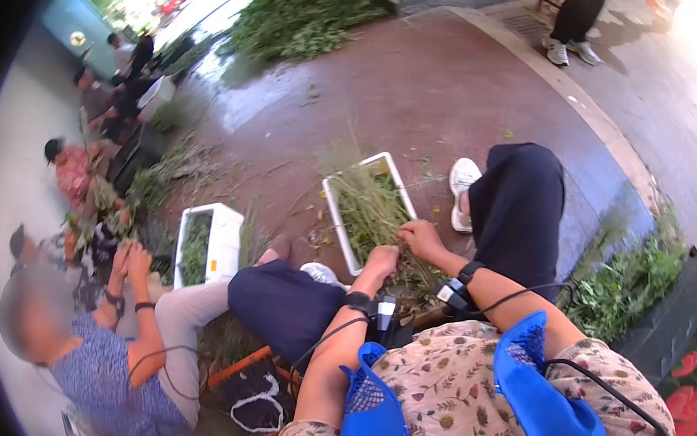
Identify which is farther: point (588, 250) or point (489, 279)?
point (588, 250)

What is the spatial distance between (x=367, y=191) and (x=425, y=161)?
0.352 m

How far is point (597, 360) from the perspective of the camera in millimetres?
149

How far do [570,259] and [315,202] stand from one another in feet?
3.203

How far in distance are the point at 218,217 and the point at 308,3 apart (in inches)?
53.67

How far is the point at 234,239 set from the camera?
1009 mm

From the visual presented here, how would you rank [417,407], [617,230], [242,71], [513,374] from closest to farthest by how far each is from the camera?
[513,374], [417,407], [617,230], [242,71]

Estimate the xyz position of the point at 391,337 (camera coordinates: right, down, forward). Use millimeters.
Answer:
(67, 199, 417)

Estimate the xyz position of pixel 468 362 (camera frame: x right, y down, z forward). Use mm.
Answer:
(125, 156, 241)

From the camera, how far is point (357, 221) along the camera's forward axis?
810mm

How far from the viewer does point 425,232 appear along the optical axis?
525mm

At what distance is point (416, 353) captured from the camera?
1.073ft

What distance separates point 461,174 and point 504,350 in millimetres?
724

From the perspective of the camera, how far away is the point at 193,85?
1609mm

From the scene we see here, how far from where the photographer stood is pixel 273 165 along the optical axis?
1.170 meters

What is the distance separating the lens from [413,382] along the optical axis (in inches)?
10.47

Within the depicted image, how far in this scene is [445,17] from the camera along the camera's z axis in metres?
1.189

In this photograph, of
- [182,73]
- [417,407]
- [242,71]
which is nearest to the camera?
[417,407]

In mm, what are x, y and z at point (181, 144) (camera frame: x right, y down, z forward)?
(-1051, -461, 1418)

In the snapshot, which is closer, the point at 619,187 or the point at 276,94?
the point at 619,187

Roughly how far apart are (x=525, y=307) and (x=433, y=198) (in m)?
0.628

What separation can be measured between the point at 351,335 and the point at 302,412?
154mm

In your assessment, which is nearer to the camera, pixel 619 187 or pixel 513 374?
pixel 513 374
